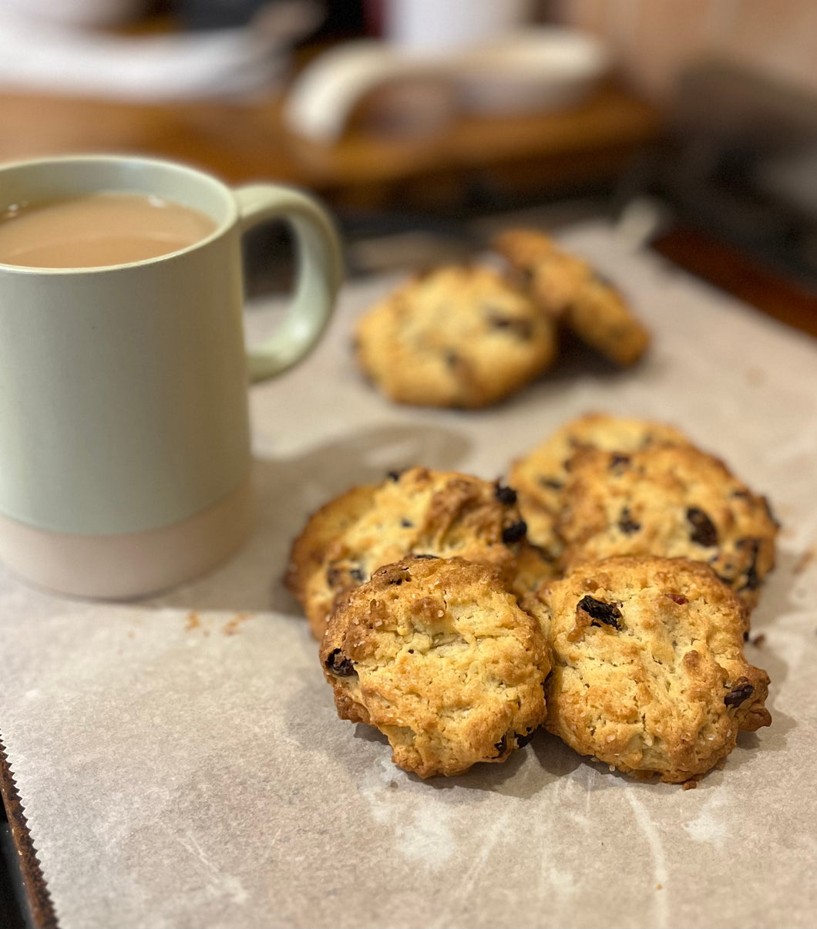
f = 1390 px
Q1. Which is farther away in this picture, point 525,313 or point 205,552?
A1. point 525,313

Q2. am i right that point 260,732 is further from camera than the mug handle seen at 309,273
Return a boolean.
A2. false

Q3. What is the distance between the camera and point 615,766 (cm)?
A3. 39.6 centimetres

